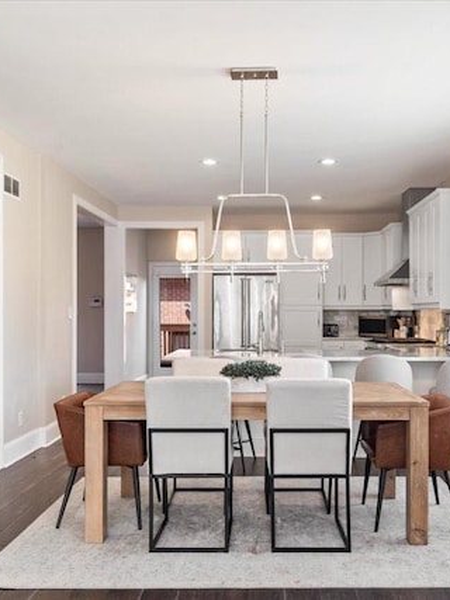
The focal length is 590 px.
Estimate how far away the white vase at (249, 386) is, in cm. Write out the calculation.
Opposite edges: (231, 385), (265, 385)
True size ≈ 20.9 cm
Size in the image = 265 − 231 = 34 px
Distance = focal length × true size / size in the image = 590 × 20.9 / 34 = 362.7 cm
